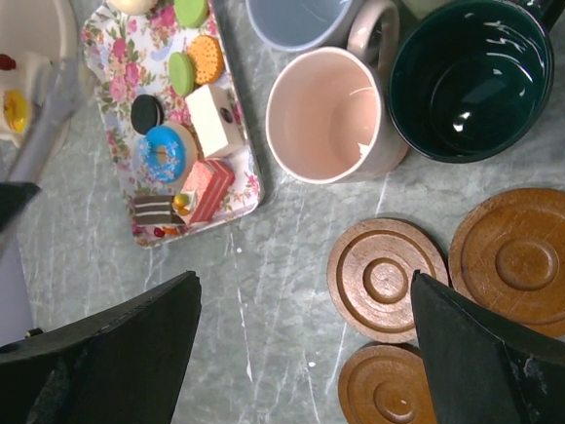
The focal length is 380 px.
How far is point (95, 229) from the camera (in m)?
0.55
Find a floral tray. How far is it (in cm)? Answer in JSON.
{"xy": [129, 49], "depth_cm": 46.2}
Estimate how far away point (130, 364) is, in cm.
9.4
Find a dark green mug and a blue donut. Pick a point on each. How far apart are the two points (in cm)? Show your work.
Dark green mug: at (472, 77), depth ≈ 27.5 cm
Blue donut: at (161, 136), depth ≈ 40.7 cm
Offset across the image ≈ 28.0 cm
Depth offset = 40.7 - 27.5 = 13.2 cm
Total distance = √(offset across the image² + depth offset²) = √(28.0² + 13.2²) = 31.0 cm
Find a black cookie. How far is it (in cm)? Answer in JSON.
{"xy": [146, 116], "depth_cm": 44.1}
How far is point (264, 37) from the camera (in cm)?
25.7
